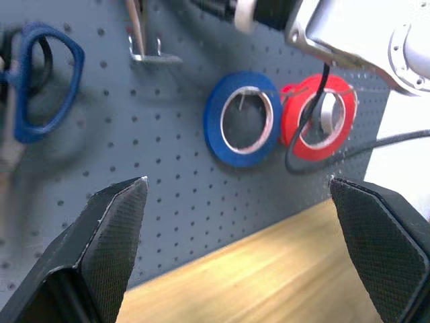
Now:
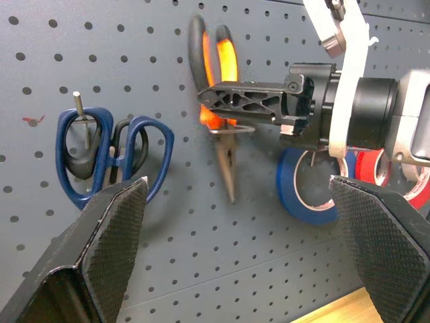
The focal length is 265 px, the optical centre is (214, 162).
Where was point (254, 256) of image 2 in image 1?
[177, 195]
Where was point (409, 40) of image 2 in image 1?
out of view
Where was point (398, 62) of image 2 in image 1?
hidden
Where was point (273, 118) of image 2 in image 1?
moved
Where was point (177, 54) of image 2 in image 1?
out of view
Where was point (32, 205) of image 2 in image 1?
out of view
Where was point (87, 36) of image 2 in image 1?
out of view
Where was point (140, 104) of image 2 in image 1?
[43, 10]
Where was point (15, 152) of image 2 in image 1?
out of view
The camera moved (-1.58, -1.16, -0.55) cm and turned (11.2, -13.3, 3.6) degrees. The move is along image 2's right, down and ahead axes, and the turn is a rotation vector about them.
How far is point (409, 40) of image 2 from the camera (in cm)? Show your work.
Same point in image 1: out of view, so can't triangulate
Depth by eye ≈ 39.9 cm
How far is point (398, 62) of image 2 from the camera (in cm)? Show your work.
Same point in image 1: hidden, so can't triangulate
Depth by eye ≈ 39.8 cm
